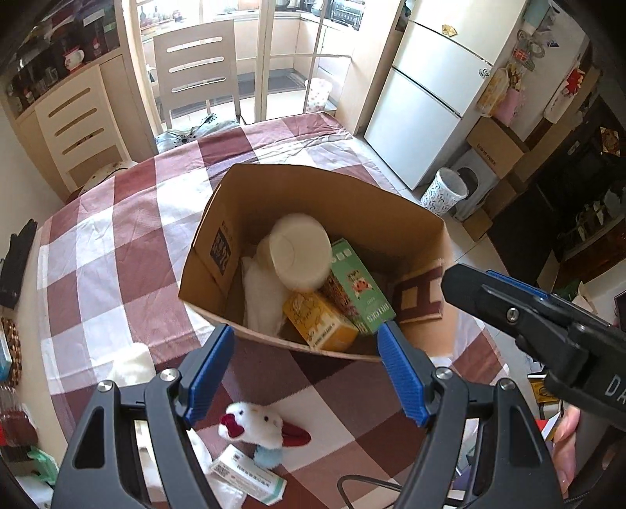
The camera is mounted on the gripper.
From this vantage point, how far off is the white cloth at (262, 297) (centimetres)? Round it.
29 centimeters
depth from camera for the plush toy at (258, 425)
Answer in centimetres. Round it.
22 centimeters
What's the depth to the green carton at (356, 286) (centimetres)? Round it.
27 centimeters
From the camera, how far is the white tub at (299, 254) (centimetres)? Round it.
24 centimeters
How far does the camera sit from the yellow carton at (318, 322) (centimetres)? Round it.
26 centimeters
